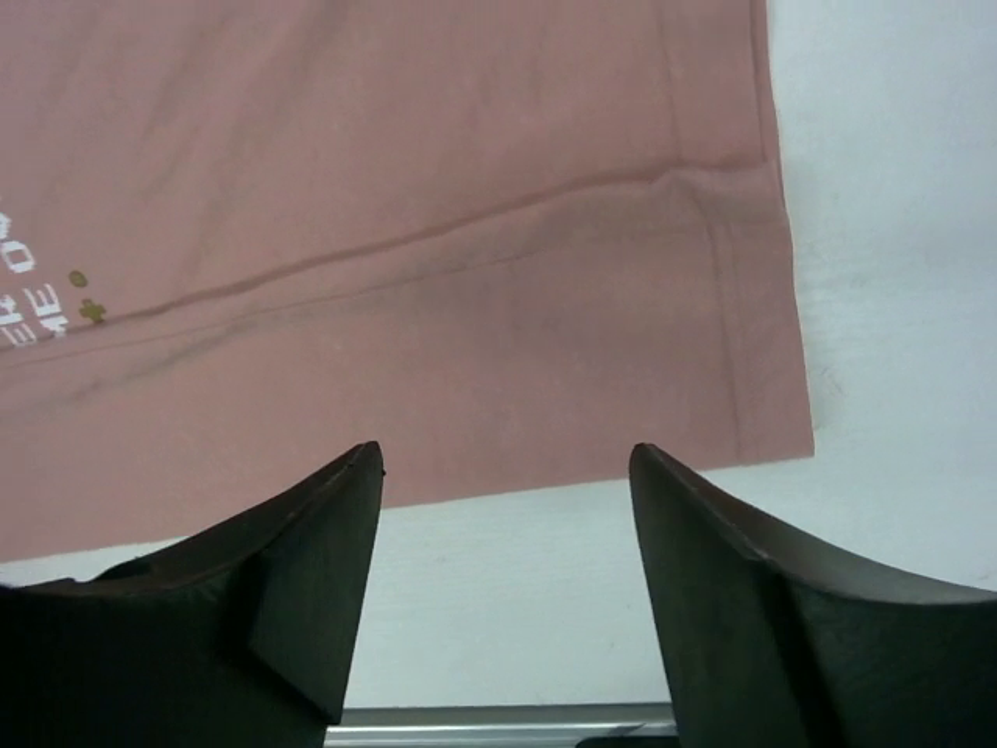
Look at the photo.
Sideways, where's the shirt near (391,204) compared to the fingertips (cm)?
Left 4.2 cm.
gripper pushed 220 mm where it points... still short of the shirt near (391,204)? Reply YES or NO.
NO.
